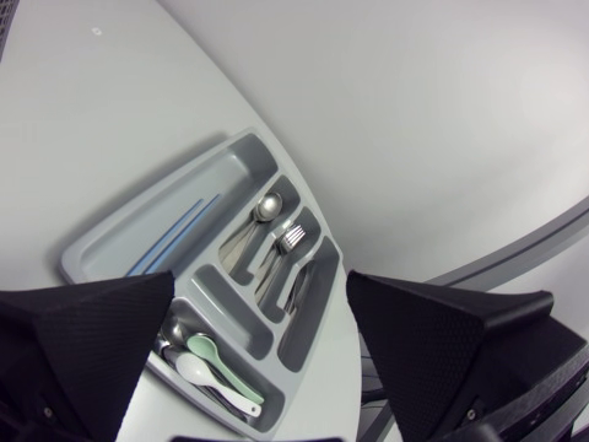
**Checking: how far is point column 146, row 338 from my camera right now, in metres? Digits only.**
0.084

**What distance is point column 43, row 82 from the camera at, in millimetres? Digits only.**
194

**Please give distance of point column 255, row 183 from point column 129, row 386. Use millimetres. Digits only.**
386

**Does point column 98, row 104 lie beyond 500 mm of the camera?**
nope

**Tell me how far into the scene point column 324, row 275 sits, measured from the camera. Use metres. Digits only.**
0.474

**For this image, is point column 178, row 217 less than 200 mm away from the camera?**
nope

